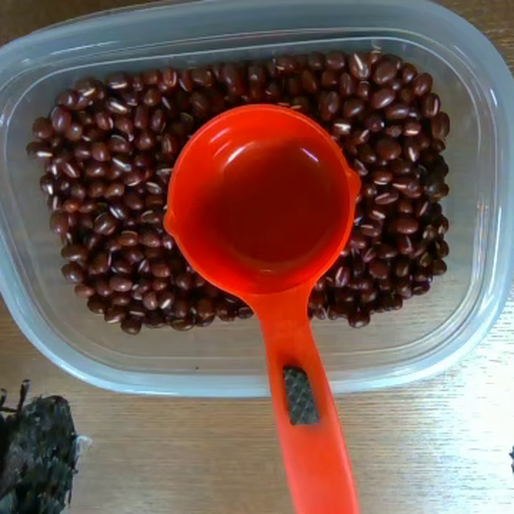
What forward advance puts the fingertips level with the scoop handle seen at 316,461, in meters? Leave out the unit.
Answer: 0.034
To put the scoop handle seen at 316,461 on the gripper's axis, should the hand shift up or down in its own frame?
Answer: down
